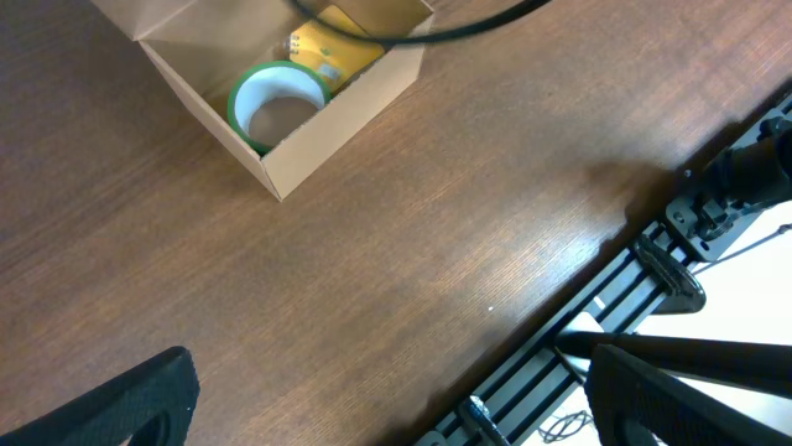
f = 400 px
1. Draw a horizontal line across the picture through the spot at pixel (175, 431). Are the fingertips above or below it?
above
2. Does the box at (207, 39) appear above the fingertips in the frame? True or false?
true
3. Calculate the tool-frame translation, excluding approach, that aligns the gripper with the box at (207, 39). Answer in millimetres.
163 mm to the left and 64 mm up
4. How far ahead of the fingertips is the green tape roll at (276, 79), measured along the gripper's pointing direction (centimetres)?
around 32.0 cm
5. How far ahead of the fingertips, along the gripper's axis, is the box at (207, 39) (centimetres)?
around 30.6 cm
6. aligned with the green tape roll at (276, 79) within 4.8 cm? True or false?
false
